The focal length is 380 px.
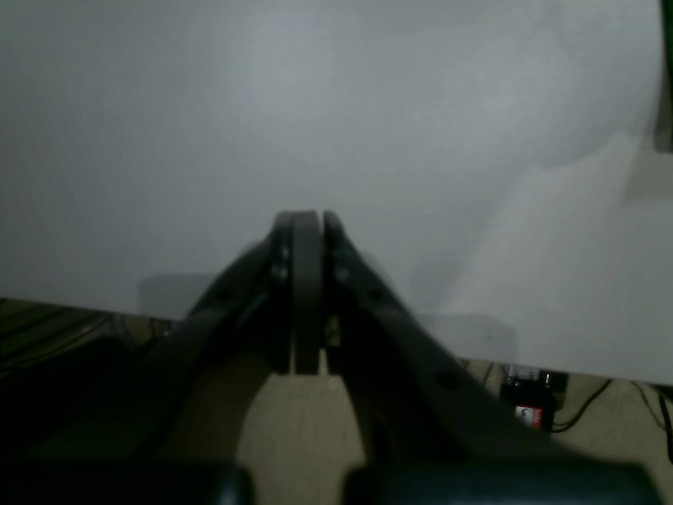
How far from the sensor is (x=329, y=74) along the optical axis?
0.509ft

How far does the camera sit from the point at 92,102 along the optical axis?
16.6cm

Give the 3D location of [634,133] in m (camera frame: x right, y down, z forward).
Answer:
(0.108, -0.043, 0.148)

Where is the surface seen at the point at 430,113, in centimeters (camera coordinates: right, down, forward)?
(3.6, -5.4, 15.3)

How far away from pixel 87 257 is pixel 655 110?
0.803ft

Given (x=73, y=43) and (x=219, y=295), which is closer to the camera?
(x=219, y=295)

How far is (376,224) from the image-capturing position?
0.162 meters

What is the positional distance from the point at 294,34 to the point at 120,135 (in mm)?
90

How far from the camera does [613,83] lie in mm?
146

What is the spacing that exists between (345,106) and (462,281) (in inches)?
3.40

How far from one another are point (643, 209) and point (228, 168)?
16.4cm

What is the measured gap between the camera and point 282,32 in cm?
15.4

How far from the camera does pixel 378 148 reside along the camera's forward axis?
0.157 metres

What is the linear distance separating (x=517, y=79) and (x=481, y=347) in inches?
4.17

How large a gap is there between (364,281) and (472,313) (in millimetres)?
93

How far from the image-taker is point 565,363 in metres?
0.163

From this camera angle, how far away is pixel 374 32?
15.1 cm

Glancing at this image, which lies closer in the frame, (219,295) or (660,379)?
(219,295)

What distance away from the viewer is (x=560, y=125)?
150 millimetres

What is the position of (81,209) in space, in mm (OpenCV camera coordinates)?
(-124, -21, 174)
